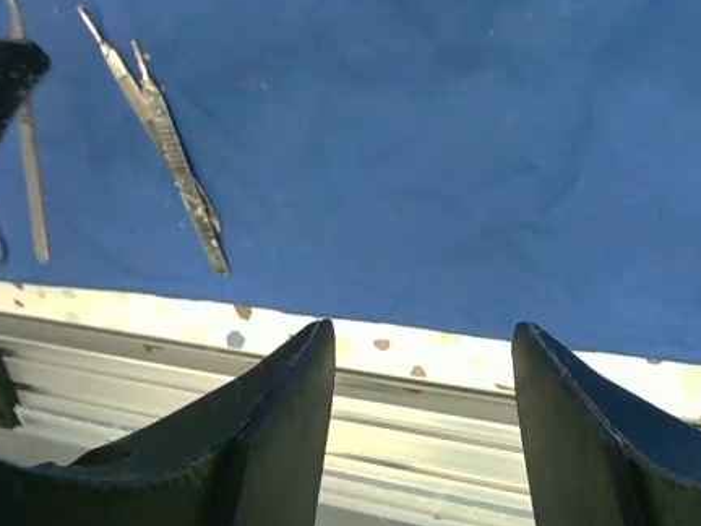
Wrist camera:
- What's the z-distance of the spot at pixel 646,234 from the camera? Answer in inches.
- 9.7 in
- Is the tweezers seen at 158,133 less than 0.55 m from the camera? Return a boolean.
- true
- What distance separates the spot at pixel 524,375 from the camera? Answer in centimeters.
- 12.7 cm
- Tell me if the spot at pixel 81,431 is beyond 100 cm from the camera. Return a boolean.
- false
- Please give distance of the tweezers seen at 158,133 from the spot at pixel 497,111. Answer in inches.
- 6.6 in
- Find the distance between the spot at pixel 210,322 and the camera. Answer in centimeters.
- 38.0 cm
